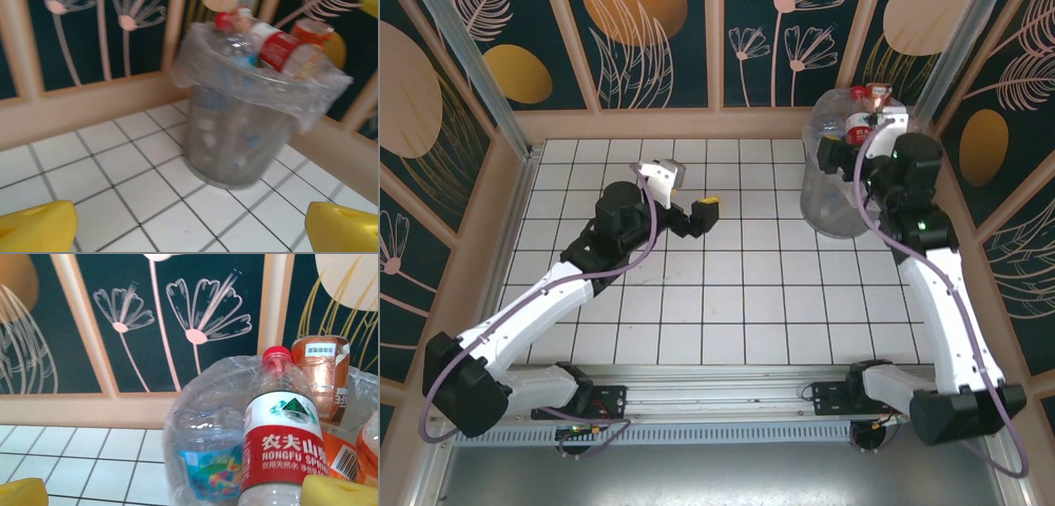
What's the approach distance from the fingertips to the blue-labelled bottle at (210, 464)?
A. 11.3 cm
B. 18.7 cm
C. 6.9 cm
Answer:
A.
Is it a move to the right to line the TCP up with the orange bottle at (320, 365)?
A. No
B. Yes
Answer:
B.
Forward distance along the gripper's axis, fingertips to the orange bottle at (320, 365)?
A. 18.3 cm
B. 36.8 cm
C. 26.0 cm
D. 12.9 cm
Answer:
A.
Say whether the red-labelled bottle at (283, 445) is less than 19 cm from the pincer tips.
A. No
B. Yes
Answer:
B.
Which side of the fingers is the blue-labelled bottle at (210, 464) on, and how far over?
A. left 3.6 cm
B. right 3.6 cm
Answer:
B.
